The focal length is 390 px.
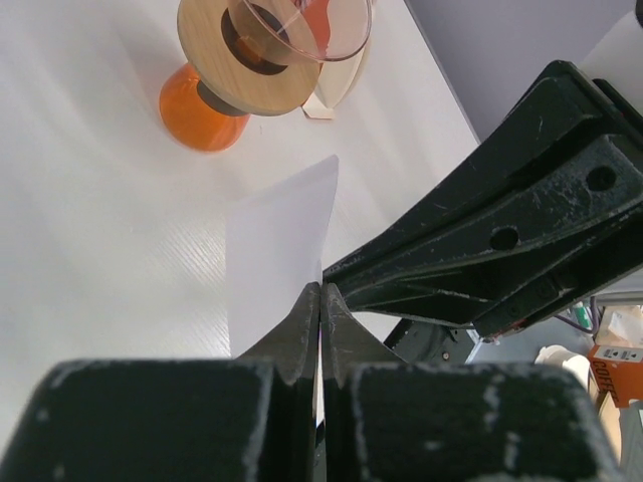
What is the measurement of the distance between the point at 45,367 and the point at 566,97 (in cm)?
37.5

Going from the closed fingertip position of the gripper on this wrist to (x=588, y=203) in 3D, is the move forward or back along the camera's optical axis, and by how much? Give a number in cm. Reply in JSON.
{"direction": "back", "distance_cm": 3.1}

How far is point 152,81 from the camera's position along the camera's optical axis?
39.3 cm

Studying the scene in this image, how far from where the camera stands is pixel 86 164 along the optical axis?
0.345 m

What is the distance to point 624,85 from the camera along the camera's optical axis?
0.422 ft

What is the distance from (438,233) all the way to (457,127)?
63.1 cm

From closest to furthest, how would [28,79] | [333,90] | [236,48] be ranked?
[236,48], [28,79], [333,90]

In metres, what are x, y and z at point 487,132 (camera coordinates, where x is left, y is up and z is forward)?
(-0.333, 0.229, 0.798)

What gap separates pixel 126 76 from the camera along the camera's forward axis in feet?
1.241

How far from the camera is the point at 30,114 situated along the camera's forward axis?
326 mm

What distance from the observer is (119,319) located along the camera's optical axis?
0.340m

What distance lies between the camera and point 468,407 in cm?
3.2

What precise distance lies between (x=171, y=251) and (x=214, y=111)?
13.7cm

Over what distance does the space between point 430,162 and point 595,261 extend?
0.520 m

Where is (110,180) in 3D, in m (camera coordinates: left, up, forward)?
(0.195, 0.058, 0.354)

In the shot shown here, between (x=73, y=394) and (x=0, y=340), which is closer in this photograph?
(x=73, y=394)

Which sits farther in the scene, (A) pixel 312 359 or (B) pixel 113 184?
(B) pixel 113 184

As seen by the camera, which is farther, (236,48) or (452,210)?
(236,48)

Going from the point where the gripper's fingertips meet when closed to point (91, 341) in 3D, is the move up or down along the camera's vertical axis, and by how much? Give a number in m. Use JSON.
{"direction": "down", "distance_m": 0.064}

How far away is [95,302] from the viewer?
332 millimetres

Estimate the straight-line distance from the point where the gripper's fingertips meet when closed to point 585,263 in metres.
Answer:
0.104

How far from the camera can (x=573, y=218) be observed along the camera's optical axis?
12.1cm

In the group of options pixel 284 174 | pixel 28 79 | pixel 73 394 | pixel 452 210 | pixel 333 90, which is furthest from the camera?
pixel 333 90

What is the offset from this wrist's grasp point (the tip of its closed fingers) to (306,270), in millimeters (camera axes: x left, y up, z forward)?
(6, 7, 10)

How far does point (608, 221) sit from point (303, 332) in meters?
0.107

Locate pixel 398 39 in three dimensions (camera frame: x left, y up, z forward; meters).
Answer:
(-0.122, 0.340, 0.649)
